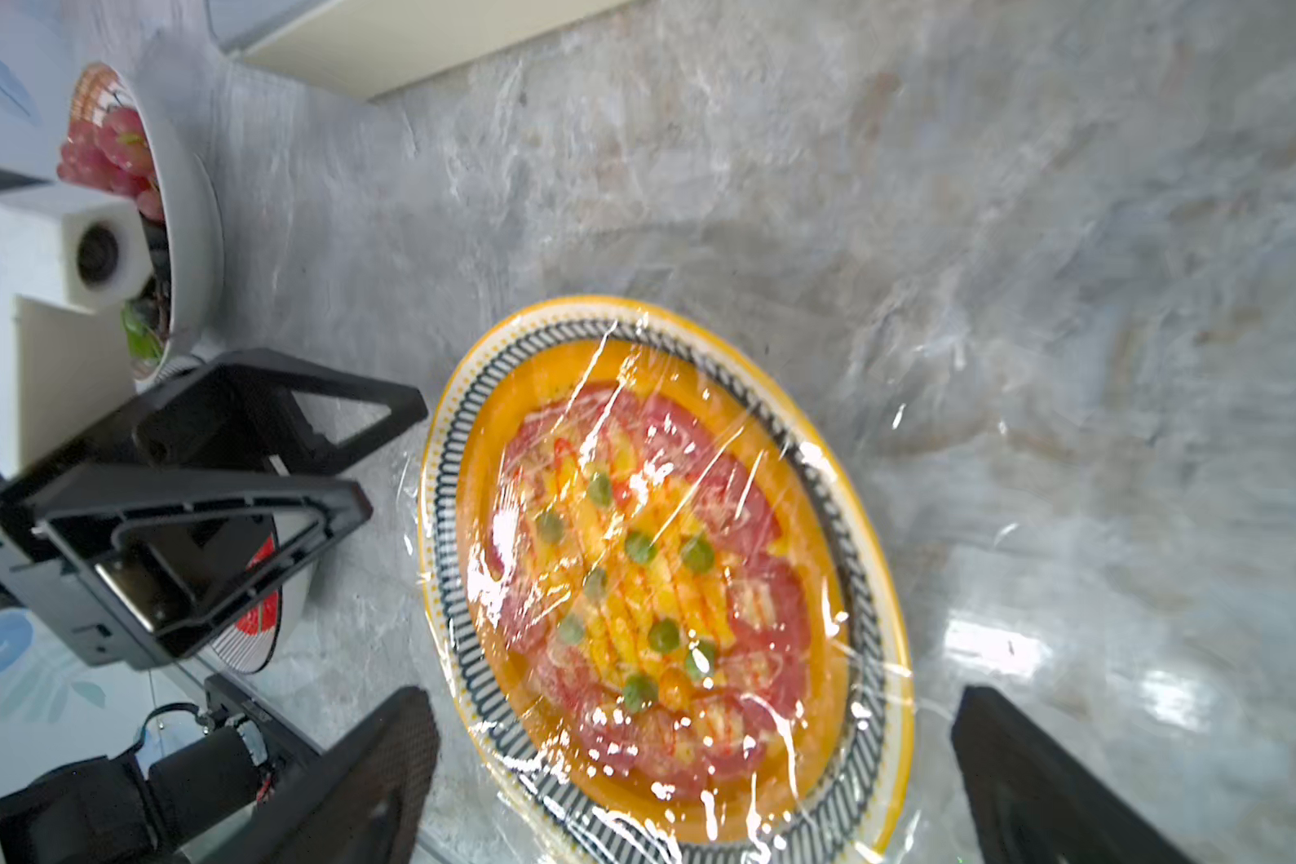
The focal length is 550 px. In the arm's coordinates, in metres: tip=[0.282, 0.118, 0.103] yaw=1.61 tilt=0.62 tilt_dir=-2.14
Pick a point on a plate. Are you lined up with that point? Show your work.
Plate: at (829, 846)
Going straight down, the gripper lands at: (834, 568)
Error right in the picture ≈ 0.002 m
Error up in the picture ≈ -0.079 m
Picture right, in the arm's axes = (cos(yaw), sin(yaw)) = (cos(1.61), sin(1.61)) = (-0.039, 0.999)
Picture up, in the arm's axes = (-sin(yaw), cos(yaw)) = (-0.999, -0.039)
Move = error right × picture right + error up × picture up = 0.002 × (-0.039, 0.999) + (-0.079) × (-0.999, -0.039) = (0.079, 0.005) m
Target = tip + move = (0.282, 0.118) + (0.079, 0.005) = (0.361, 0.123) m
Distance to move = √(0.079² + 0.005²) = 0.079 m
Lined up (within 0.02 m)? 0.079 ≥ 0.02, so no
